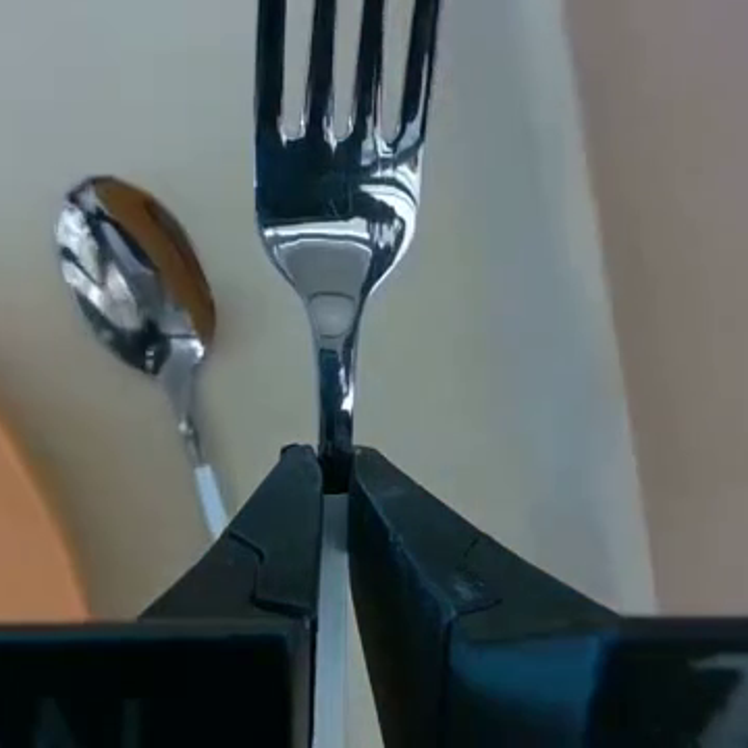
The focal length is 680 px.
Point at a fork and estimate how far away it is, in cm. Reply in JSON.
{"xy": [335, 183], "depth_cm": 11.0}
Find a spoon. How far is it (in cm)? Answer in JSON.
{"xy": [131, 271], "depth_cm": 18.9}
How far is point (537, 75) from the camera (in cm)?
17.8
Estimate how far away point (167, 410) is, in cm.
21.0
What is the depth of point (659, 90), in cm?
17.6
